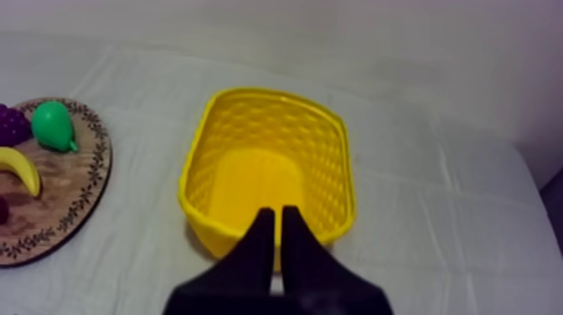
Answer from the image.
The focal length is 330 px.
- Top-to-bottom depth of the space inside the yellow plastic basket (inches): 4.1
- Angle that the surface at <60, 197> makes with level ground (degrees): 12
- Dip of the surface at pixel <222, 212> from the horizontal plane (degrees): 2
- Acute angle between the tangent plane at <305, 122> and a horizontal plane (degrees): 81
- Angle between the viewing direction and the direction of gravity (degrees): 42
